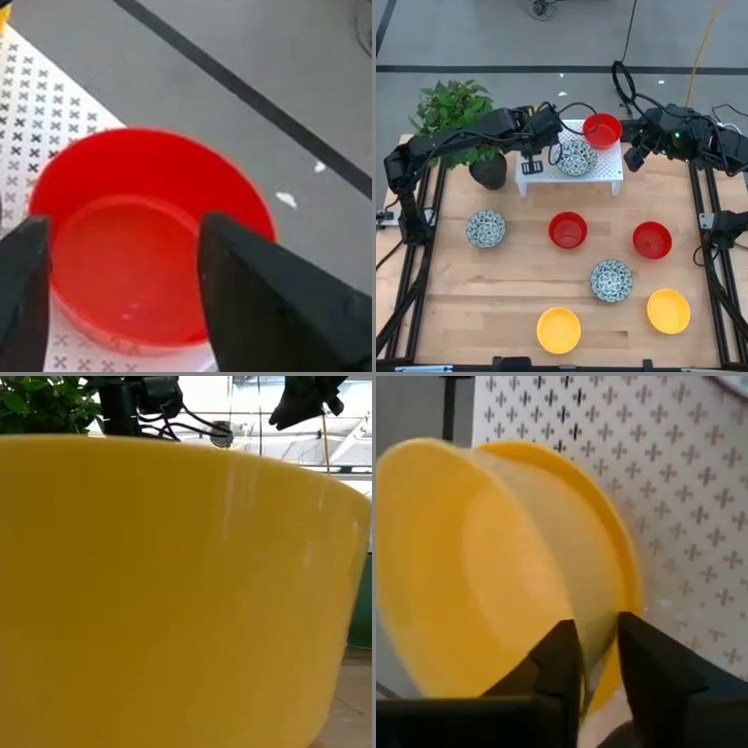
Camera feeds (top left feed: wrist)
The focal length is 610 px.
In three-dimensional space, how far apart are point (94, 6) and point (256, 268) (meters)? 2.0 meters
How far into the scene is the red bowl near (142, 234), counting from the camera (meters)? 0.3 meters
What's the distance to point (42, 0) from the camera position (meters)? 1.9 meters
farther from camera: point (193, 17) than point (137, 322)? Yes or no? yes
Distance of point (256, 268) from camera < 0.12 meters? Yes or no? yes
